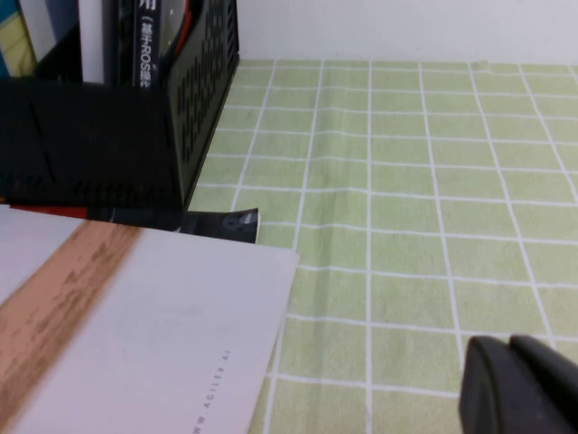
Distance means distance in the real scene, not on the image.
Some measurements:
Question: how far the spot at pixel (253, 150) from the spot at pixel (538, 360)
Answer: 35.2 cm

Question: Need to know the nearer one: the spot at pixel (327, 218) or the spot at pixel (351, 51).
Answer: the spot at pixel (327, 218)

Question: Report the point-to-point distance between the spot at pixel (351, 51) and the spot at pixel (396, 317).
Answer: 32.9 cm

